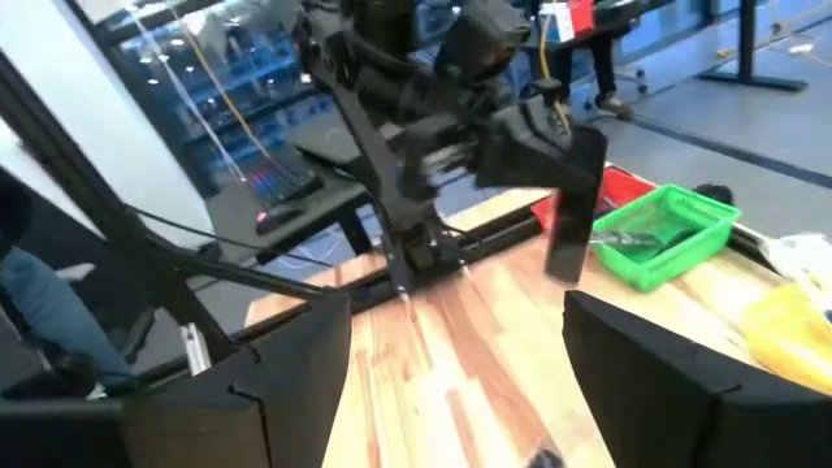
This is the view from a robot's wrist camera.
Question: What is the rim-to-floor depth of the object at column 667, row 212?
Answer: 5 centimeters

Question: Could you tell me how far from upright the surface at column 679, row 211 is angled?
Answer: 12°

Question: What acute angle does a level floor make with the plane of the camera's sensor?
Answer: 61°

